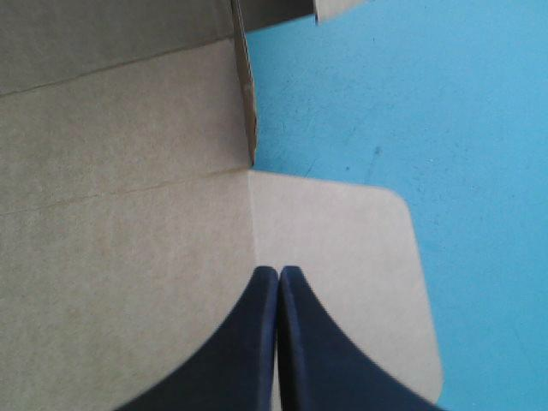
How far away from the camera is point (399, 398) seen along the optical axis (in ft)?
0.204

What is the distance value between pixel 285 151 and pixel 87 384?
245 mm

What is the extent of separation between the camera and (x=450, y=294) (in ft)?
1.166

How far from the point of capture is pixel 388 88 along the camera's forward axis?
447 millimetres

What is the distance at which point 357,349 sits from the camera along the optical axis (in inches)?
3.10

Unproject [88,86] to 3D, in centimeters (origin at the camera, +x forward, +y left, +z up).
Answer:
(41.3, 17.9, 9.7)

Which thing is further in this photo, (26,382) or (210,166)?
(210,166)

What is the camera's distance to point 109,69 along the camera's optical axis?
42.4cm

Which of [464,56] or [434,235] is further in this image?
[464,56]

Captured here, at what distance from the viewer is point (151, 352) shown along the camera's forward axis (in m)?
0.314

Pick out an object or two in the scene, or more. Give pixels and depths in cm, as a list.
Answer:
- teal-green cover (428, 112): 43.7 cm

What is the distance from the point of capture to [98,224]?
13.91 inches

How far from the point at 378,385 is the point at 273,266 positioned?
0.287 metres

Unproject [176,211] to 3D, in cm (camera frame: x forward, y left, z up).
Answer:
(36.4, 8.3, -2.2)

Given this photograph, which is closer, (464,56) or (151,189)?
(151,189)

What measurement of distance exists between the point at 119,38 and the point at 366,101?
10.05 inches

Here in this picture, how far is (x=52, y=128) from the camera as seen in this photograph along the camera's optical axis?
390mm

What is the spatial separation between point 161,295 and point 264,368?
28.0 cm
